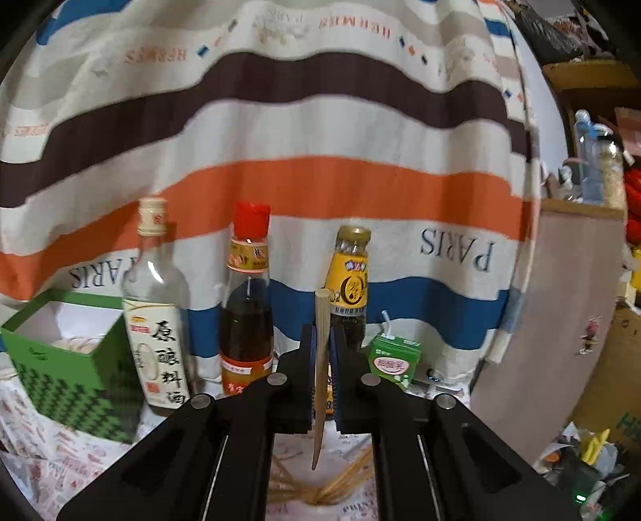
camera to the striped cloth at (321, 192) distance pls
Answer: Roughly 9.1 inches.
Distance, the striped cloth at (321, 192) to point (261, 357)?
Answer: Roughly 7.0 inches.
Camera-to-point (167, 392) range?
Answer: Roughly 8.3 inches.
